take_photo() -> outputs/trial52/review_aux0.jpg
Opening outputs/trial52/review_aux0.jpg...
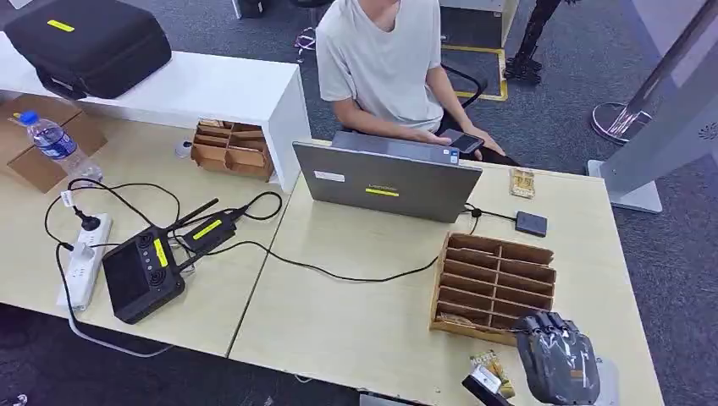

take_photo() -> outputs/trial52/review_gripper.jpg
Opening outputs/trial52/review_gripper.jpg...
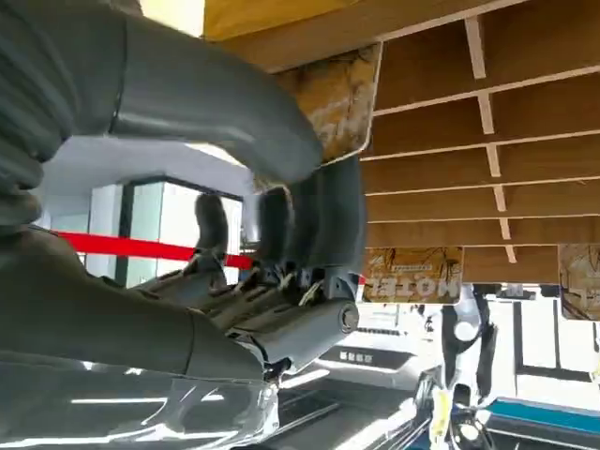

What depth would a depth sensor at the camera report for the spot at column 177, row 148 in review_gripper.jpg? 289.5cm
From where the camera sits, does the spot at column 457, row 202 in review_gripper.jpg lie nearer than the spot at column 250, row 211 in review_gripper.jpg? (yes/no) yes
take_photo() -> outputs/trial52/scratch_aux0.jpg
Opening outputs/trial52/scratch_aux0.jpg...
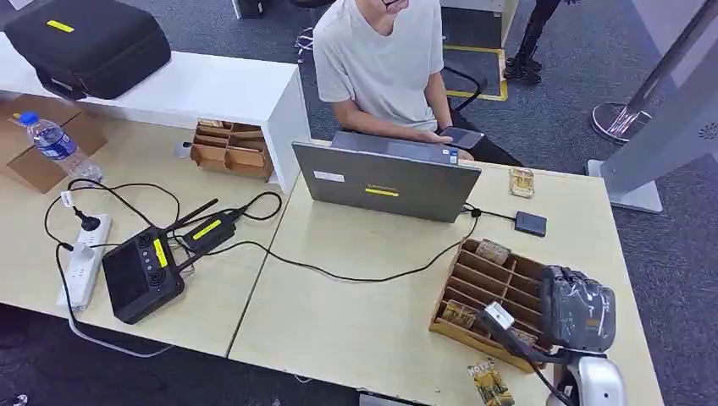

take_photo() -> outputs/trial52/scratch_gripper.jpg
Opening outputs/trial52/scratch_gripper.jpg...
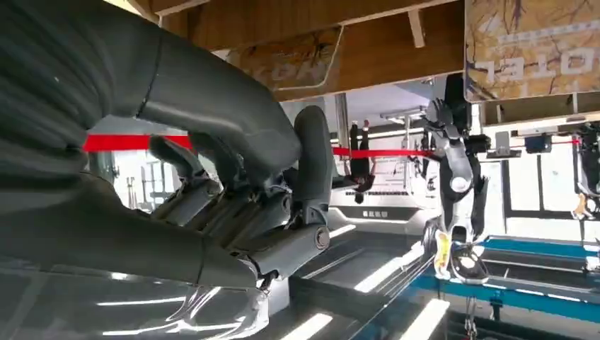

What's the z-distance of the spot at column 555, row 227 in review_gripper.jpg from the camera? 19.1cm
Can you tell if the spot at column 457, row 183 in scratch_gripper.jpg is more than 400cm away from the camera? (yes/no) no
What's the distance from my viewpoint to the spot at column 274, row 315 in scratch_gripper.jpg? 389.2cm
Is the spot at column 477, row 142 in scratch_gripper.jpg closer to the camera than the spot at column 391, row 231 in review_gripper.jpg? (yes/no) no
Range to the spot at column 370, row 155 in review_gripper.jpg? 17.4cm
